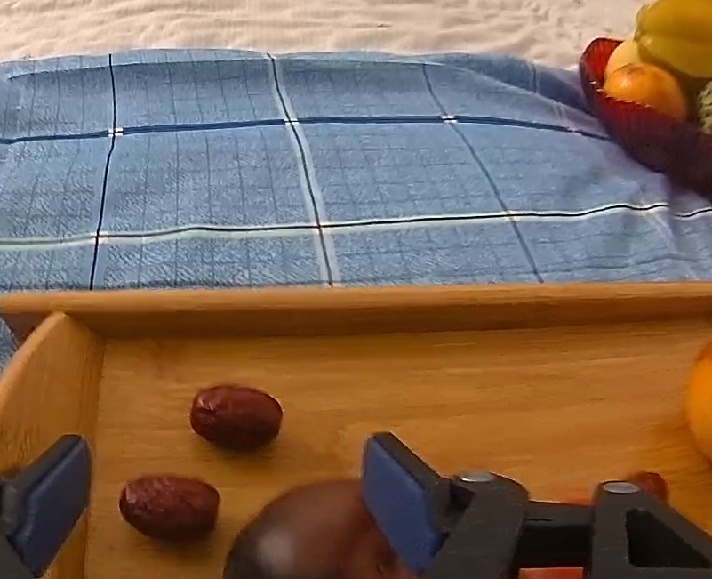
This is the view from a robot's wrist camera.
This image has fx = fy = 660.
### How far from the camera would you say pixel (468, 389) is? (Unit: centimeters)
26.3

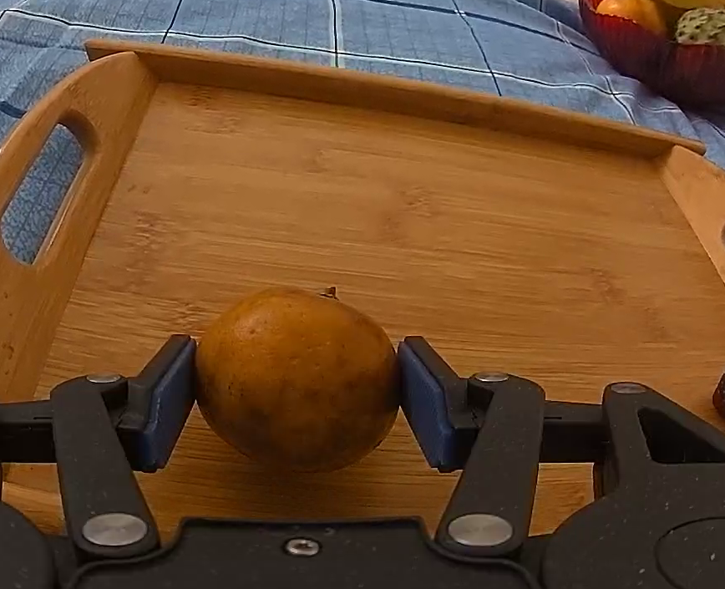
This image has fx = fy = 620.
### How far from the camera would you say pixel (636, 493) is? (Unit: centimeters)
7.0

